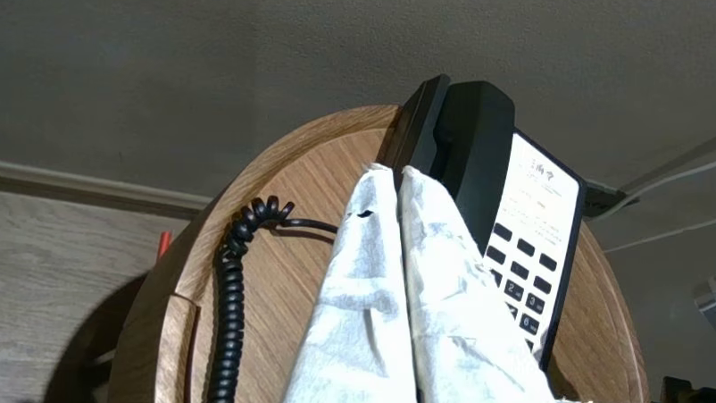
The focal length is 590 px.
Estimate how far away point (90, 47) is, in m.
0.523
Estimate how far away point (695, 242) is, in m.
1.036
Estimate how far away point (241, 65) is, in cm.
55.4
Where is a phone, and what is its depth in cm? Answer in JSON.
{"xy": [457, 139], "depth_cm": 36.1}
